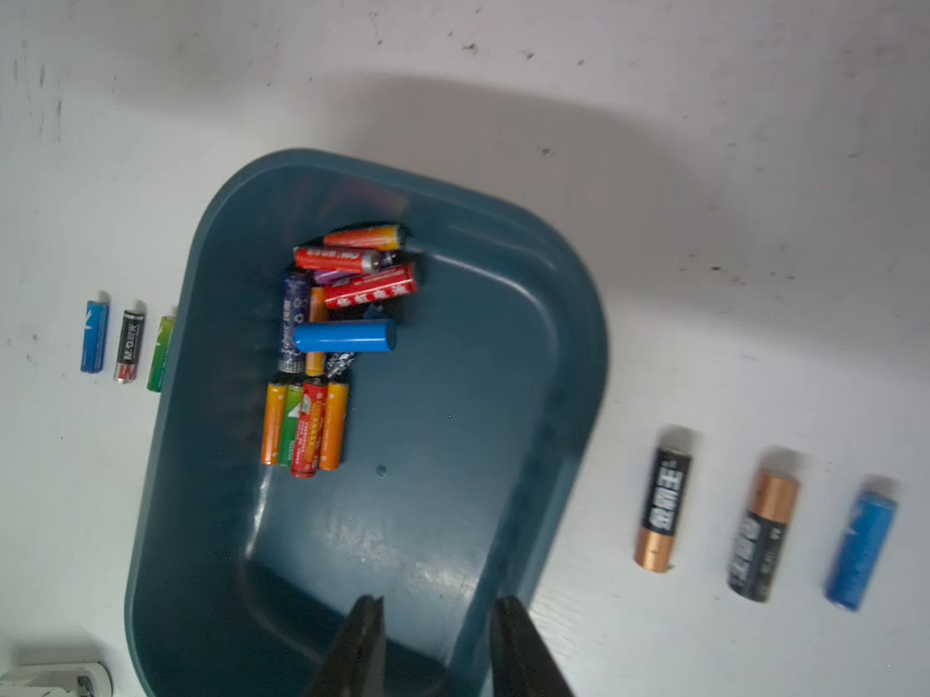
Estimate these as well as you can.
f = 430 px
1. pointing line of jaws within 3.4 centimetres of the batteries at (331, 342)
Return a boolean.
False
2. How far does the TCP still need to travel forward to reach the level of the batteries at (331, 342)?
13 centimetres.
